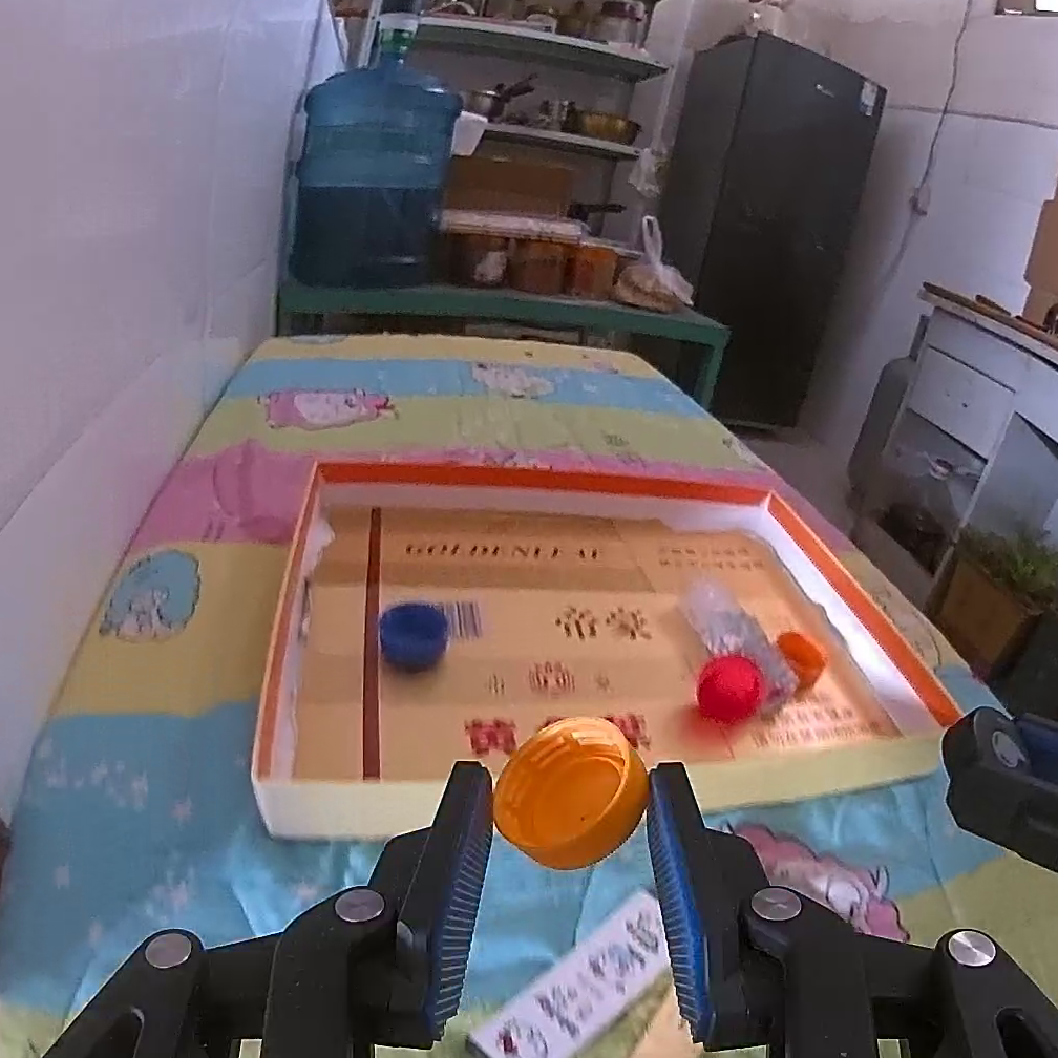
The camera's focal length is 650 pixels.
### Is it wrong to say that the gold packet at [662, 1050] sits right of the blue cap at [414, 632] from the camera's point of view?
no

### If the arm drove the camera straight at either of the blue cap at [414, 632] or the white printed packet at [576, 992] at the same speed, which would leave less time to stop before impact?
the white printed packet

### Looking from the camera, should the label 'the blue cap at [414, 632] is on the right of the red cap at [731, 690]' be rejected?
yes

